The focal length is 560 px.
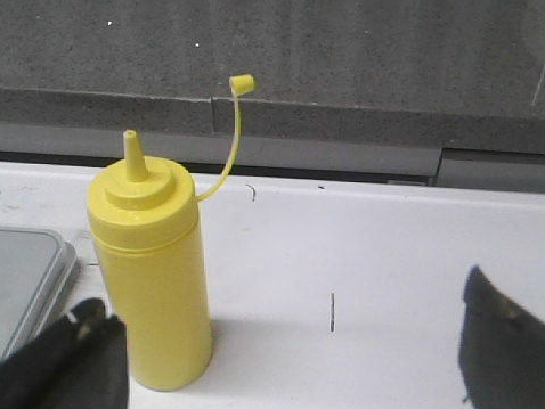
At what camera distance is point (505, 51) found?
601mm

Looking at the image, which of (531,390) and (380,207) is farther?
(380,207)

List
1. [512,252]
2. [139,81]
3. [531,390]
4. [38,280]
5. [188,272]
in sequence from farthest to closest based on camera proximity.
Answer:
[139,81] > [512,252] > [38,280] > [188,272] > [531,390]

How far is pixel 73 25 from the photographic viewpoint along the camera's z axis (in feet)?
2.088

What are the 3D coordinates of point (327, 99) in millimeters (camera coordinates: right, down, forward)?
(52, -99, 523)

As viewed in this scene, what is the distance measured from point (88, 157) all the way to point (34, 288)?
200 mm

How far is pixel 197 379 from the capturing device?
0.410 metres

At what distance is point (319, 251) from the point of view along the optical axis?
0.507m

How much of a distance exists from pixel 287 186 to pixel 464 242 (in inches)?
7.02

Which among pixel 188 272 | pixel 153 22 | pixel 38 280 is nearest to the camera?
pixel 188 272

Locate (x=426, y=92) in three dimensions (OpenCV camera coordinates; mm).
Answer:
(148, -107, 535)

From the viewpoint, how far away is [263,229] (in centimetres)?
52.7

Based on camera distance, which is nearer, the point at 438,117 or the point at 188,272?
the point at 188,272

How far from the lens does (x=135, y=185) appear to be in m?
0.305

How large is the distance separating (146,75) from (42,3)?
9.04 inches

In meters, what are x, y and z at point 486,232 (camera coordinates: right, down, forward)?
(0.199, 0.026, 0.526)

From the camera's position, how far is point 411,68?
57.0 centimetres

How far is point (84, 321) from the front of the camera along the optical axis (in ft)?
0.329

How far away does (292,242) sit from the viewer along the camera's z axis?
1.690 ft

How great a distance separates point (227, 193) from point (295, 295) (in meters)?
0.145

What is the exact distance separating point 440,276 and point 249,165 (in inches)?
8.76
